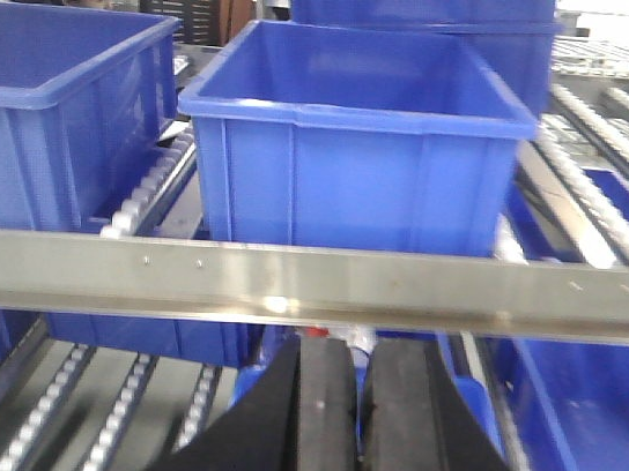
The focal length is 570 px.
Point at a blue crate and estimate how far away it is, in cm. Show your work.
Location: (342, 137)
Endpoints: (196, 128), (514, 147)
Span in pixels = sqrt((514 - 196)^2 + (147 - 128)^2) = 319 px
Physical span ≈ 31.7 cm
Depth = focal length * physical span / span in pixels = 570 * 31.7 / 319 = 56.6 cm
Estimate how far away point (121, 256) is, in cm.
60.5
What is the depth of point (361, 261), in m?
0.611
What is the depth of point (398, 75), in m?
0.973
